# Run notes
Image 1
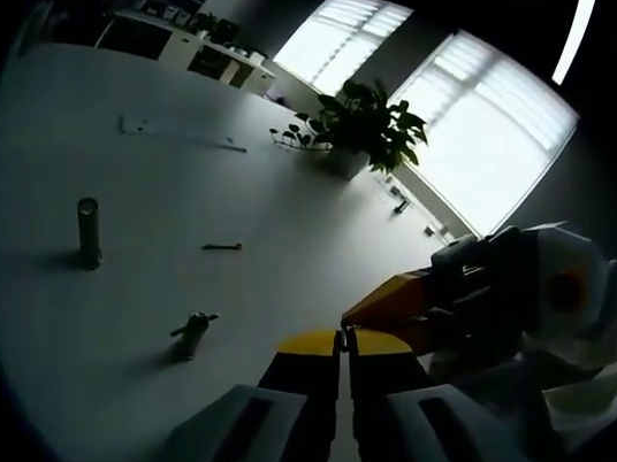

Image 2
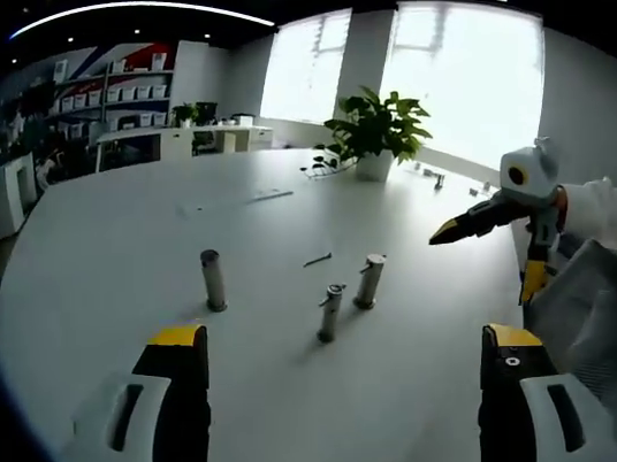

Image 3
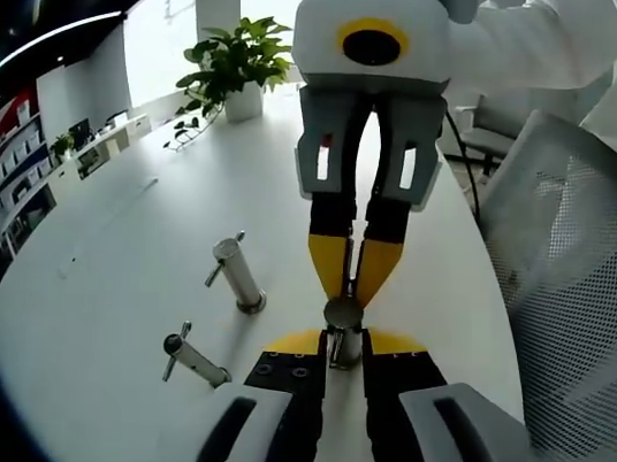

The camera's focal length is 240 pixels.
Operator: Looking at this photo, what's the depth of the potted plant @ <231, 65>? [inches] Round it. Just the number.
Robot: 23
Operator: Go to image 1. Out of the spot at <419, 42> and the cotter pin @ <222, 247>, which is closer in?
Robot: cotter pin @ <222, 247>
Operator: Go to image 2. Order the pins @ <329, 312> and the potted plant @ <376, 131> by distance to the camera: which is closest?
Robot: pins
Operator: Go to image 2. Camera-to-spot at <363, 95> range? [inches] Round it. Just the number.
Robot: 99
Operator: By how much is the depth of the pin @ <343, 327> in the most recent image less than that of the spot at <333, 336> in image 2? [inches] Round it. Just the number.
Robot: 5
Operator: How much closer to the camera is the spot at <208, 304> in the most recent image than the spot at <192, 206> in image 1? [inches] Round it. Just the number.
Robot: 4
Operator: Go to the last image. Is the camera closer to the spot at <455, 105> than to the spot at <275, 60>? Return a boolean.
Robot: False
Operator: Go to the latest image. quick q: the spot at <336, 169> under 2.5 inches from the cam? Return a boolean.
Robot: False
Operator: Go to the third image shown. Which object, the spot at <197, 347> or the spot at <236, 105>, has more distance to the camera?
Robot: spot at <236, 105>
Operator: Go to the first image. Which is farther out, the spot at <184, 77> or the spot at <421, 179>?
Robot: spot at <421, 179>
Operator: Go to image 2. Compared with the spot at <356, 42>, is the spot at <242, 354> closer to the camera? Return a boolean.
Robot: True
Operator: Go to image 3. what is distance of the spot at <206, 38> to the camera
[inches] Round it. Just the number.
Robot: 76
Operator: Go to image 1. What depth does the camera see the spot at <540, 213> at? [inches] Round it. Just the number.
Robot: 57
